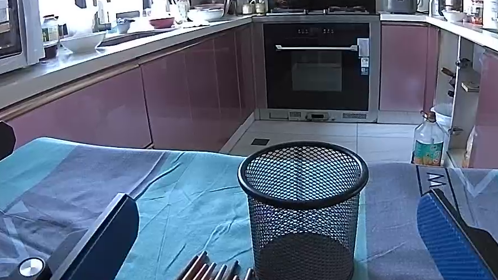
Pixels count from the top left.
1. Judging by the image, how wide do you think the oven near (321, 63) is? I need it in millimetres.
829 mm or so.
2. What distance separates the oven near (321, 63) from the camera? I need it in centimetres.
It's 242.0 cm away.
